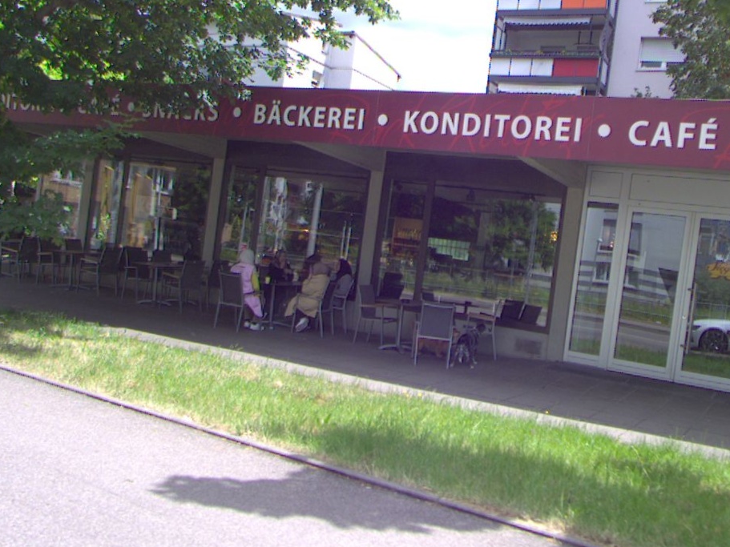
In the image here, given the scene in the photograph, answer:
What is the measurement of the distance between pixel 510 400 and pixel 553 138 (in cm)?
310

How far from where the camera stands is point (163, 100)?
36.4 ft

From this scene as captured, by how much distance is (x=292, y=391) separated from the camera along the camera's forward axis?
27.4 feet

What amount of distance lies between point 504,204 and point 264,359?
976cm

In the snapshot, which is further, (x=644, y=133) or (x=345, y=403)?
(x=644, y=133)

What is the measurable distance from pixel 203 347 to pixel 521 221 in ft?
29.5

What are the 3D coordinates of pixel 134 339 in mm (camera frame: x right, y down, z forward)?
(-2946, 815, 10461)

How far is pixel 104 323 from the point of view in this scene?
1240 centimetres

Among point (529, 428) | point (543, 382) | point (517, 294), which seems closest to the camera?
point (529, 428)

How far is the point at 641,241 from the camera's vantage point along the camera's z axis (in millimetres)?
16838

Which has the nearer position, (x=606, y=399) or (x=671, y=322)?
(x=606, y=399)

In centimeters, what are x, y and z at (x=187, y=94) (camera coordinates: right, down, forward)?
(-245, -241, 1128)

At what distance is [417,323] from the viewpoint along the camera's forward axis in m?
11.3

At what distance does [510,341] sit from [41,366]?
24.2 feet

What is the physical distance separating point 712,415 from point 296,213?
46.7 ft

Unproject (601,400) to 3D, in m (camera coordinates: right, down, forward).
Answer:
(3.00, 1.55, 9.79)

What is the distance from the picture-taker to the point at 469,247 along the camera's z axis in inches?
873

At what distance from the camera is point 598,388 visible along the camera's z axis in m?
10.6

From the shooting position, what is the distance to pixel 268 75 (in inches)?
469

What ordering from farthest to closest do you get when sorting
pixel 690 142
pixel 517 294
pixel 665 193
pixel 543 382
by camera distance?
pixel 517 294 → pixel 665 193 → pixel 543 382 → pixel 690 142

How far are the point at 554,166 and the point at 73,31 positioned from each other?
6688 mm

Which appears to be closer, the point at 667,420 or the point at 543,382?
the point at 667,420

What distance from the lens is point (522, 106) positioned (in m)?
9.72
